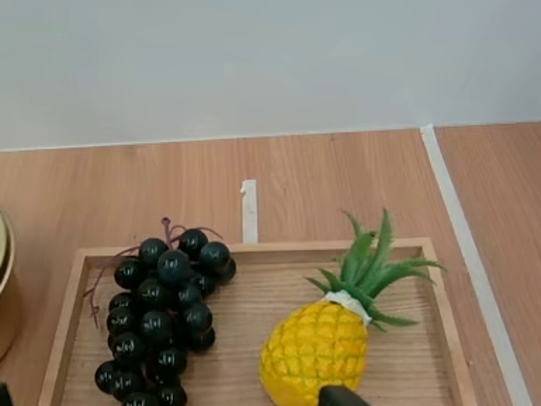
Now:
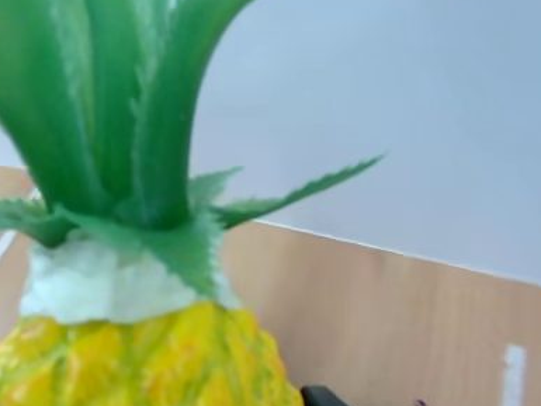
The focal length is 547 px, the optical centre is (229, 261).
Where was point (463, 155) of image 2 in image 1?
[149, 19]
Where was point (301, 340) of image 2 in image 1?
[72, 223]
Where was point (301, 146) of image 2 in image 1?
[25, 49]
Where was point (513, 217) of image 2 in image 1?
[211, 71]
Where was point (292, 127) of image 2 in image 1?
[10, 29]
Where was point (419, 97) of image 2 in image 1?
out of view
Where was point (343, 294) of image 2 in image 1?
[104, 181]
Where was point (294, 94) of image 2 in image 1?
out of view
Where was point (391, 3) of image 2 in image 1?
out of view
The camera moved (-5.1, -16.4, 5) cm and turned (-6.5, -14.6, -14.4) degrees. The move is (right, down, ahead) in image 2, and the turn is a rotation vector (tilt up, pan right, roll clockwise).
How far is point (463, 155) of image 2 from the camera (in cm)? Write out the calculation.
Same point in image 1: (149, 19)
Lens distortion: small
With the camera's turn undone = (149, 19) rotated by (6.5, 14.6, 14.4) degrees = (363, -57)
Disparity in y = -57 - 155 = -212 px
Pixels from centre = -57 - 261 = -318 px
Depth = (focal length × move down - pixels from centre × move ahead) / disparity = (547 × (-16.4) - (-318) × 5) / (-212) = (-8970.8 - (-1590)) / (-212) = -7380.8 / (-212) = 34.8 cm
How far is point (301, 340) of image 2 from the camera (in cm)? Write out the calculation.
Same point in image 1: (72, 223)
Lens distortion: small
With the camera's turn undone = (72, 223) rotated by (6.5, 14.6, 14.4) degrees = (234, 143)
Disparity in y = 143 - 340 = -197 px
Pixels from centre = 143 - 261 = -118 px
Depth = (focal length × move down - pixels from centre × move ahead) / disparity = (547 × (-16.4) - (-118) × 5) / (-197) = (-8970.8 - (-590)) / (-197) = -8380.8 / (-197) = 42.5 cm
